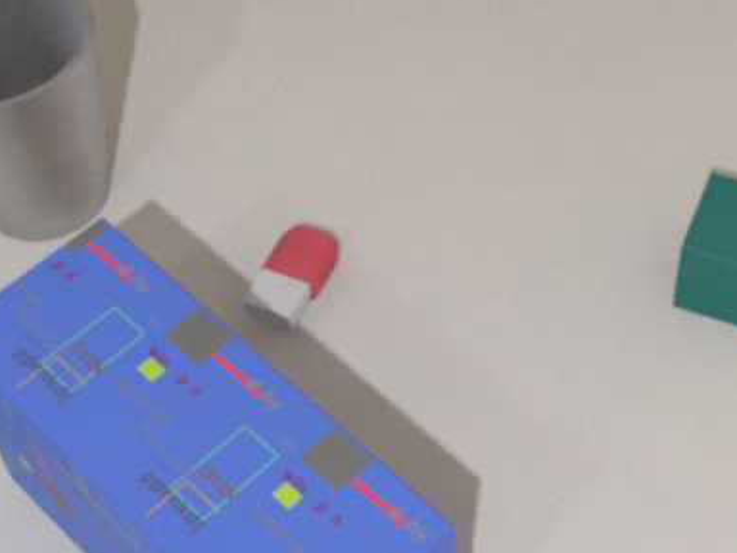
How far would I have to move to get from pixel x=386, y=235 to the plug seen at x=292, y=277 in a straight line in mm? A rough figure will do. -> 51mm.
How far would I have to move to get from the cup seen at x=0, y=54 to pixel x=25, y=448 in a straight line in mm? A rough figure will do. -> 199mm.
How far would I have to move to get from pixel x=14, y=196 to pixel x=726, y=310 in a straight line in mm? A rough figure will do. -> 289mm.
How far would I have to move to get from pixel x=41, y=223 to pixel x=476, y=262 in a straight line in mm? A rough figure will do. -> 181mm.
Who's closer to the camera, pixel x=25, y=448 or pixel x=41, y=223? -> Pixel x=25, y=448.
